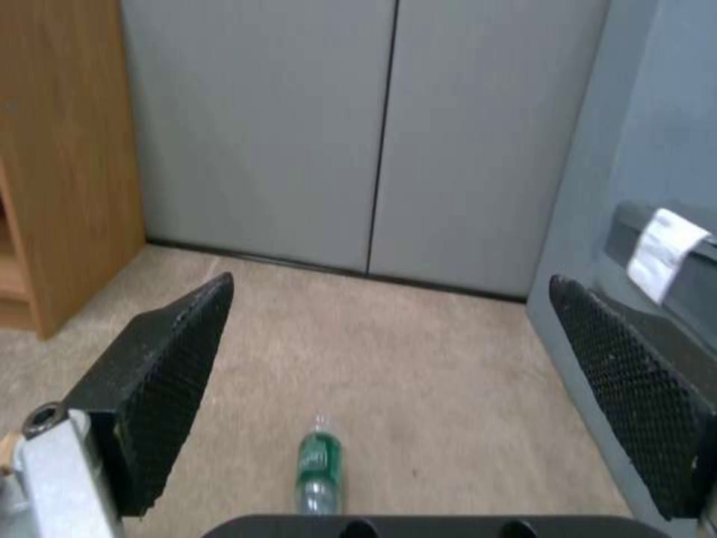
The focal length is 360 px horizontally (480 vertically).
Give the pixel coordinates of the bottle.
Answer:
[320,467]

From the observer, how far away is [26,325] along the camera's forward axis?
0.50 metres

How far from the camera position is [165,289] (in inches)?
24.27

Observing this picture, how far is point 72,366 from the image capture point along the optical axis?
0.47 m
